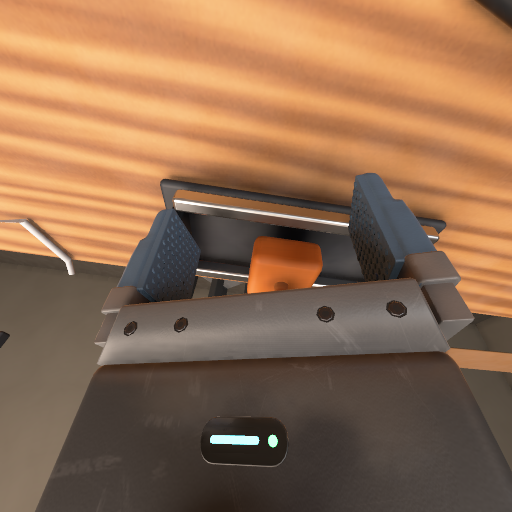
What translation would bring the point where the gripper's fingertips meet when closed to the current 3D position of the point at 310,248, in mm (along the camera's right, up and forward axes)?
(34, -16, 30)

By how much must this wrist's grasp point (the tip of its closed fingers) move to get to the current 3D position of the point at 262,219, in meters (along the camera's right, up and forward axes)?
(0.000, 0.004, 0.027)

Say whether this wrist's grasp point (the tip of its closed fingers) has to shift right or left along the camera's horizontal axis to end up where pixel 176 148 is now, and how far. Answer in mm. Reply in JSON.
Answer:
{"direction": "left", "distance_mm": 59}

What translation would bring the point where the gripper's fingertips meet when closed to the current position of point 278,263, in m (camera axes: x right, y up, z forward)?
(0.010, -0.026, 0.022)

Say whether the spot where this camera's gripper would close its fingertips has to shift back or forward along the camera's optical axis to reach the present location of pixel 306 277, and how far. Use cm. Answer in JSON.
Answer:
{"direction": "forward", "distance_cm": 3.0}

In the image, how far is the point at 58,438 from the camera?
115.0cm

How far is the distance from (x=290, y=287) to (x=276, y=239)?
1.54 inches

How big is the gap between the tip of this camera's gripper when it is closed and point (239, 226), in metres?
0.060

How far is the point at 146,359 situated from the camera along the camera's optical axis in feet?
0.212

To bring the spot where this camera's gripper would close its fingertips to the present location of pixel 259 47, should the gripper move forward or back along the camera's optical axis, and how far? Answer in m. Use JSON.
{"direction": "back", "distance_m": 0.020}

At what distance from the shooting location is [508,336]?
5.371ft

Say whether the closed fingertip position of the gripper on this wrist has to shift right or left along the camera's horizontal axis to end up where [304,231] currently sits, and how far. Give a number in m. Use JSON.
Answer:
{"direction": "right", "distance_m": 0.035}

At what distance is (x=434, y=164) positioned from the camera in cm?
14.6

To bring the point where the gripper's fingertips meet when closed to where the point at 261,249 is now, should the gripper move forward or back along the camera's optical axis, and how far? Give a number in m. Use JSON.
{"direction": "forward", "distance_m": 0.025}

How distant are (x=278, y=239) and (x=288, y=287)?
1.51 inches

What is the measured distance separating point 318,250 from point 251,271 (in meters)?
0.051

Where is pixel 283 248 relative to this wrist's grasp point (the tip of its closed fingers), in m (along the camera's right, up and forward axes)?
(0.014, -0.016, 0.027)

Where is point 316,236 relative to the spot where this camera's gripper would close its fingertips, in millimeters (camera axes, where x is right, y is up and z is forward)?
(46, -5, 59)

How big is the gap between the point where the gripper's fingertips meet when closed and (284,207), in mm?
34

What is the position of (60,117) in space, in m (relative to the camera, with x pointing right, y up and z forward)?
(-0.124, 0.088, 0.142)
